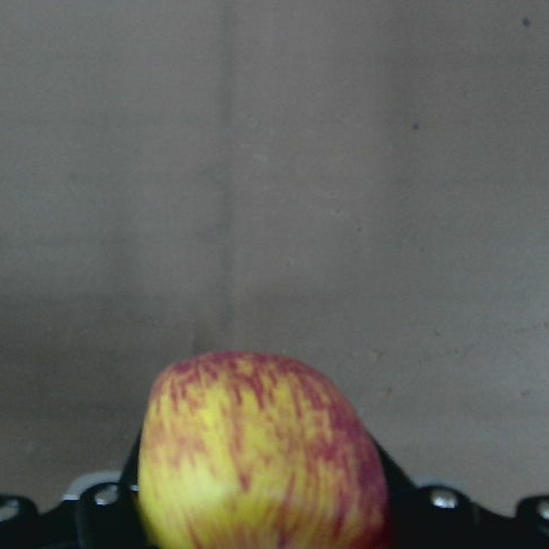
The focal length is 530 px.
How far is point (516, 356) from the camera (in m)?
0.19
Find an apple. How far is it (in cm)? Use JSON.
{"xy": [260, 458], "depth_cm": 11.0}
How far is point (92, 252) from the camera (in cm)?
17.9
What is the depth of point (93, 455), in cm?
19.1
